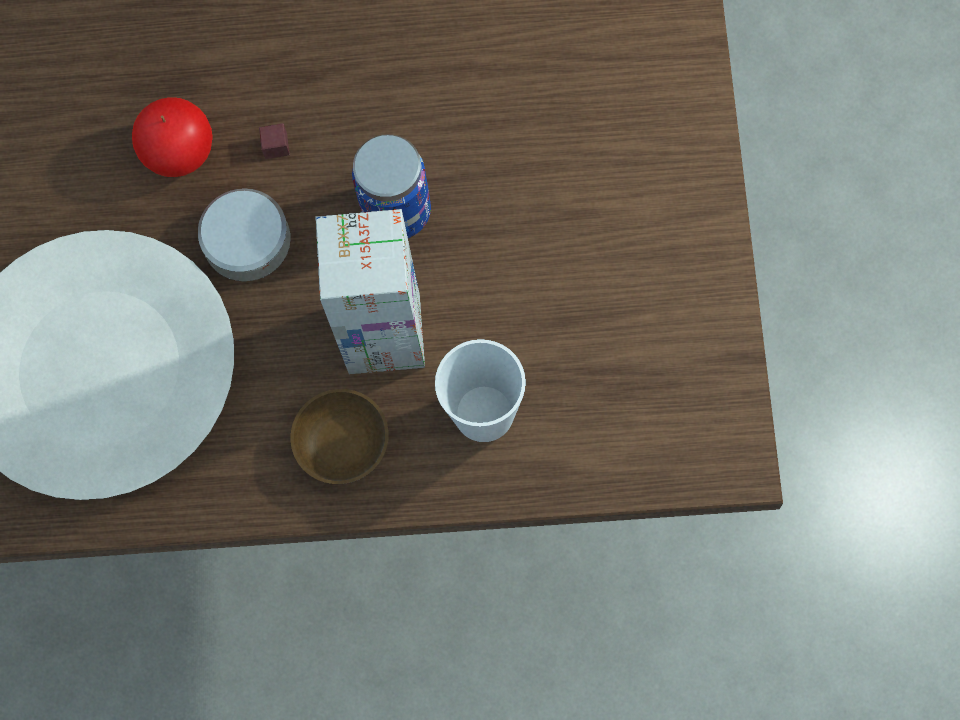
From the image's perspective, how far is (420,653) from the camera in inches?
93.29

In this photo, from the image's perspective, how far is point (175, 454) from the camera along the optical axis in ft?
5.009

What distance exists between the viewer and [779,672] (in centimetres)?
234.3

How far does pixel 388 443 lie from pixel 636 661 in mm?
937

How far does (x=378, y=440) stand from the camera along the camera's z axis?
1.532 metres

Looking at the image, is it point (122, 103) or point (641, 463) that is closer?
point (641, 463)

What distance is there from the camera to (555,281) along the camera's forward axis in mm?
1584

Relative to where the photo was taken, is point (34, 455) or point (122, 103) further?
point (122, 103)

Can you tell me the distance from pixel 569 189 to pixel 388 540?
3.089ft

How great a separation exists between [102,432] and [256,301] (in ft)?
0.624

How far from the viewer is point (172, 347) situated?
1.574 meters

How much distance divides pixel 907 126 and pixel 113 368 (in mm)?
1483

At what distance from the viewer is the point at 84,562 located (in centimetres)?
242.7

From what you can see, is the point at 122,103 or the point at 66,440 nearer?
the point at 66,440

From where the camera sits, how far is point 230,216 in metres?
1.579

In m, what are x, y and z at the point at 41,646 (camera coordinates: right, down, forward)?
(-0.633, 0.413, 2.393)

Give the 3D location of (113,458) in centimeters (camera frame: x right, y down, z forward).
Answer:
(-34.0, 9.1, 153.9)
